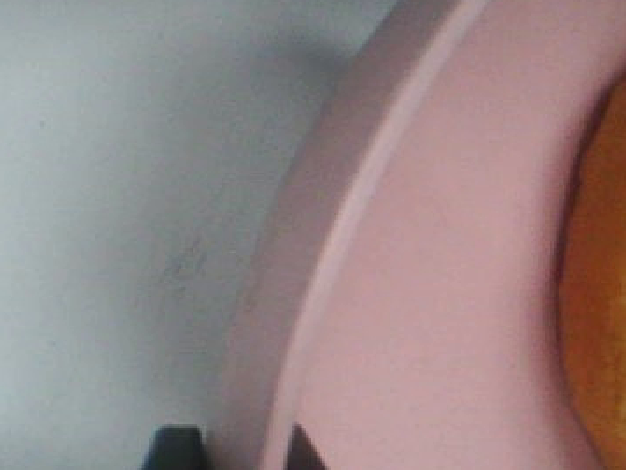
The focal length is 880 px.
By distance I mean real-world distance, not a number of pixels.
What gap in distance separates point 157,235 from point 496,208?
0.111 m

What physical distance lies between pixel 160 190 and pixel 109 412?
6.1cm

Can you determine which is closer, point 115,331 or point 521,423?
point 521,423

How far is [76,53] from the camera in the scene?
20.8 cm

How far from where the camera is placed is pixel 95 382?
0.225 meters

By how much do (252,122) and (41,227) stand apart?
0.068 m

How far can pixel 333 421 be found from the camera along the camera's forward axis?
0.409 feet

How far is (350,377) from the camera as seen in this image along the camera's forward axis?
127mm

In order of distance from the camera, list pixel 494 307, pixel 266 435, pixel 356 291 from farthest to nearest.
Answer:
pixel 494 307 → pixel 356 291 → pixel 266 435

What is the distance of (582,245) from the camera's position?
151 millimetres

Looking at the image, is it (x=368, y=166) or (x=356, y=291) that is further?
(x=356, y=291)

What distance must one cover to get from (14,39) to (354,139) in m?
0.129

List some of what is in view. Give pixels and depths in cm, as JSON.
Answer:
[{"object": "pink plate", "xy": [433, 317], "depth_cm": 13.8}]

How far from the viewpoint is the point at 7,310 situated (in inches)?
8.12

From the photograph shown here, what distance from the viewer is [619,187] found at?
0.146m

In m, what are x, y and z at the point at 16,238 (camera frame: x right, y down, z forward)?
(-0.071, 0.001, 0.205)

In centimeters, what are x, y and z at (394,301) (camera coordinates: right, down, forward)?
(1.2, 1.0, 13.2)

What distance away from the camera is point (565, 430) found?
0.158m
